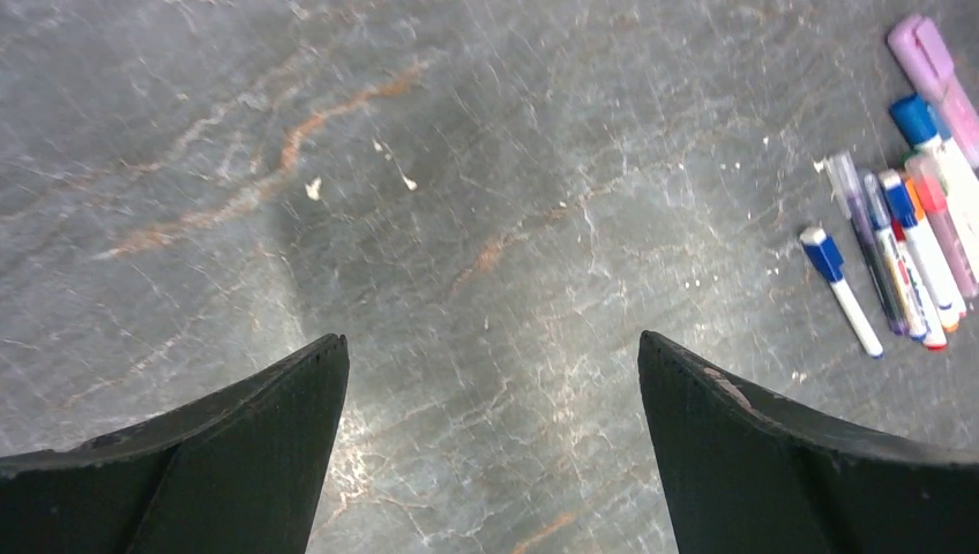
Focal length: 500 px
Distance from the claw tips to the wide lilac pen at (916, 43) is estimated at 14.4 inches.
